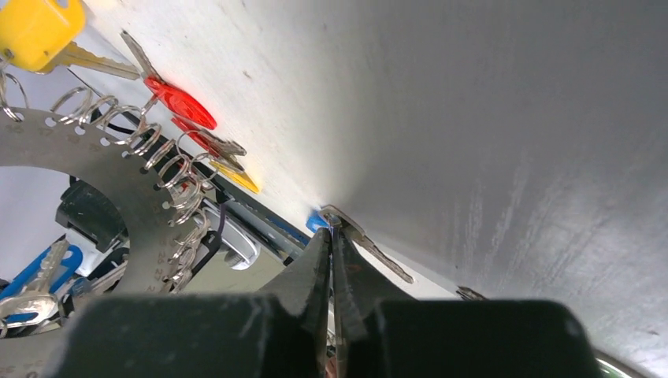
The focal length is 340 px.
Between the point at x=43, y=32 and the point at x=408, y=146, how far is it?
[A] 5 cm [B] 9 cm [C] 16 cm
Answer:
[C] 16 cm
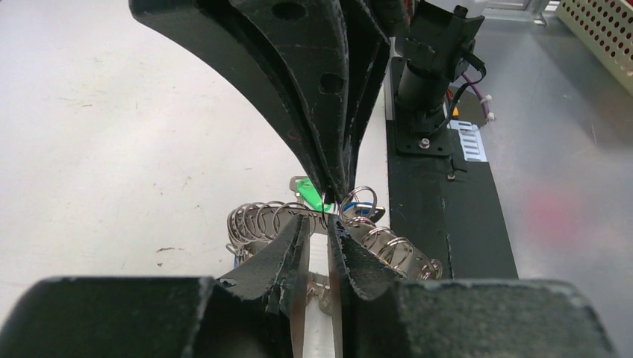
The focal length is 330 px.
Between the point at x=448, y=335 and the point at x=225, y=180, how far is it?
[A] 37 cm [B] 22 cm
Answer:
[A] 37 cm
